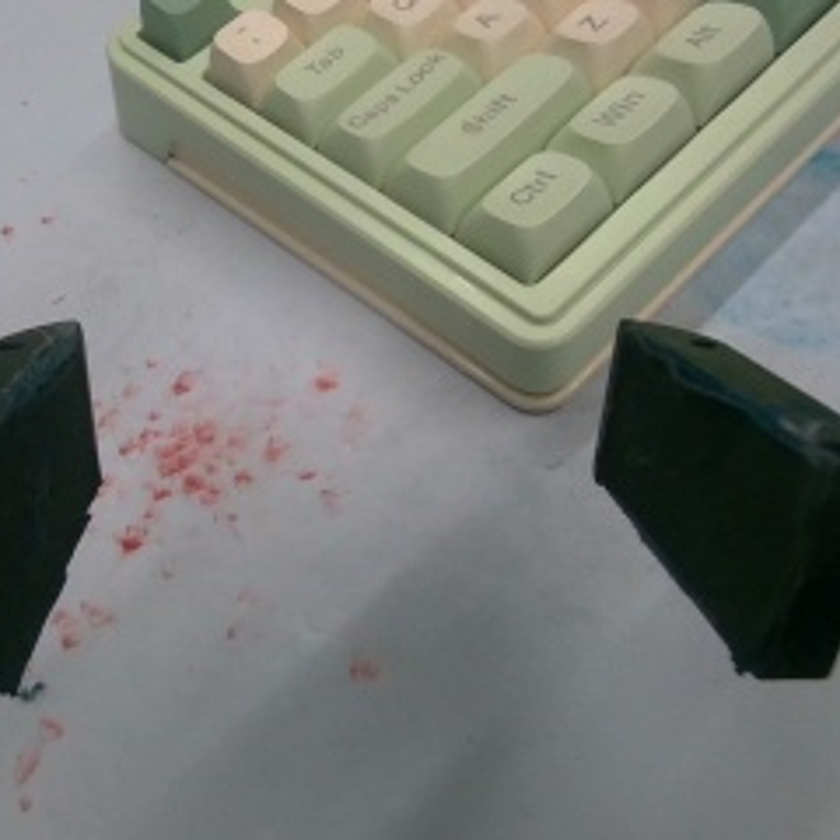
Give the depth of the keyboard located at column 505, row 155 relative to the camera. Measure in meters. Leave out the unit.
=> 0.139
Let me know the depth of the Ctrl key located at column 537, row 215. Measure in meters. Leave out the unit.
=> 0.128
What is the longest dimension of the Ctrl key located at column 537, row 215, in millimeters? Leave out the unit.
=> 23
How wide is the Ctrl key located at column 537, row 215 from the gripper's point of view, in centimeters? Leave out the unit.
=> 1.6
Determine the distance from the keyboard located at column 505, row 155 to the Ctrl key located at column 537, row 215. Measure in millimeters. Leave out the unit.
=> 18
